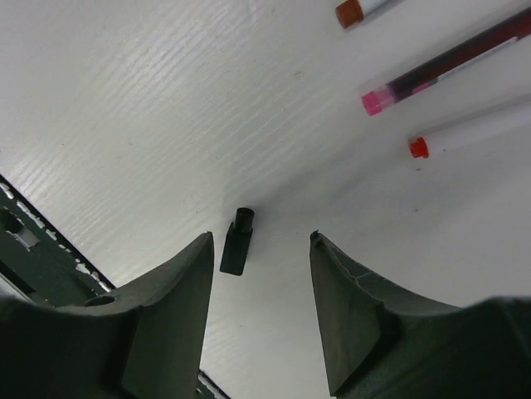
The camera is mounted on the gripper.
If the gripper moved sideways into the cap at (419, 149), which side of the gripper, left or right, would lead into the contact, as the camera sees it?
right
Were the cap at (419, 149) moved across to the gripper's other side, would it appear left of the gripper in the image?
yes
